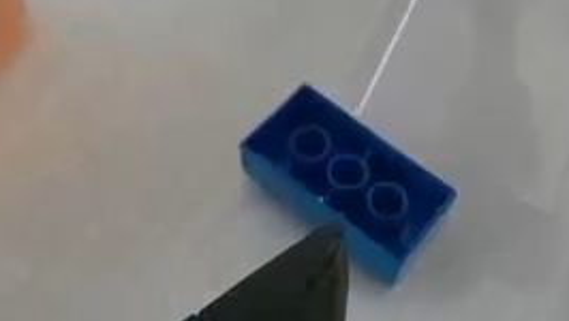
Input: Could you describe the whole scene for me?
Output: A blue toy building brick lies upside down on a pale greyish surface, with three round tubes showing inside it. A dark, pointed gripper finger reaches in from the bottom edge, close to the brick. A thin white line runs up from behind the brick, and a blurry orange shape sits in the upper left corner.
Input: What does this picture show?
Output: It shows a dark gripper finger next to an upturned blue toy brick on a pale surface.
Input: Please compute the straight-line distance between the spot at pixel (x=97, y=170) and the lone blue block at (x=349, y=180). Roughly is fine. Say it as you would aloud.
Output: Nine centimetres.
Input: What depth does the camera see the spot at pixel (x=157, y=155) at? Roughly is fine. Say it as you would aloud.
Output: Twenty-five centimetres.
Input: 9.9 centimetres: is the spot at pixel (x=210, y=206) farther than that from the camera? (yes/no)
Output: Yes.
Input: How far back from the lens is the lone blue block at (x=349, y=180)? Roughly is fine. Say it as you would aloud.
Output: Twenty-three centimetres.
